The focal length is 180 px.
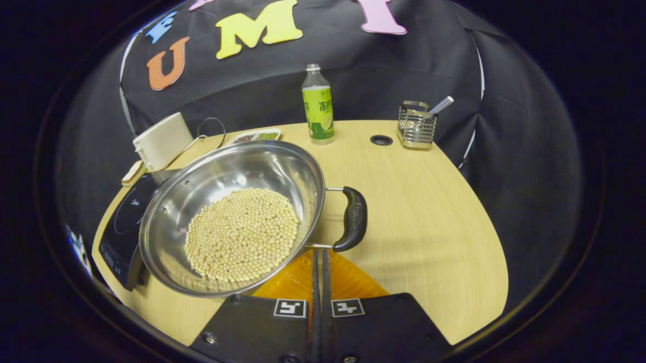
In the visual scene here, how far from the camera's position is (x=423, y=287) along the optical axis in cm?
13.8

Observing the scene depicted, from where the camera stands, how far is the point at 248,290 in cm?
9.5

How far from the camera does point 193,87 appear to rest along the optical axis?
501 millimetres

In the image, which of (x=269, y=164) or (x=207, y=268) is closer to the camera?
(x=207, y=268)

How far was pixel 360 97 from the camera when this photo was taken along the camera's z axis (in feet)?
1.910

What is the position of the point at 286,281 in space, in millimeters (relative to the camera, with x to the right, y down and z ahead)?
(-23, 71, 93)

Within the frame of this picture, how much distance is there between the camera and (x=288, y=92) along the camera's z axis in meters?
0.577

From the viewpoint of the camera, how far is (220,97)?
563 mm

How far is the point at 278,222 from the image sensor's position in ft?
0.743

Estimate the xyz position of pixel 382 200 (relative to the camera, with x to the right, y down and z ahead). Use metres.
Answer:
(0.091, 0.032, 0.254)

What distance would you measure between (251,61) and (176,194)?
596 millimetres

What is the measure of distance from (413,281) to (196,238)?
0.296 meters

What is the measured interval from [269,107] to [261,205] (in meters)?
0.536

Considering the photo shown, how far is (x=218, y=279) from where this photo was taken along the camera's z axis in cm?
15.2

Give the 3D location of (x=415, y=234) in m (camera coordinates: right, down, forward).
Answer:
(0.121, 0.078, 0.198)

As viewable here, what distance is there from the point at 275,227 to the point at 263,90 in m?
0.602

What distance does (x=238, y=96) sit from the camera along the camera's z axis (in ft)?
1.881

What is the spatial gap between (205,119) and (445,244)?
91.9cm

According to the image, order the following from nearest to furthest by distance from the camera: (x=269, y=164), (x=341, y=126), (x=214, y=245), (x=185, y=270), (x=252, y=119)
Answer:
(x=185, y=270) < (x=214, y=245) < (x=269, y=164) < (x=341, y=126) < (x=252, y=119)

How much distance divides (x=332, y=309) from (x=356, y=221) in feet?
0.285

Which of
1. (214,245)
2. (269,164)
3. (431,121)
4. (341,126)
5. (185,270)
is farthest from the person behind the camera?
(341,126)

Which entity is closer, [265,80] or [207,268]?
[207,268]

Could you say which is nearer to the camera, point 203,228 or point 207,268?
point 207,268
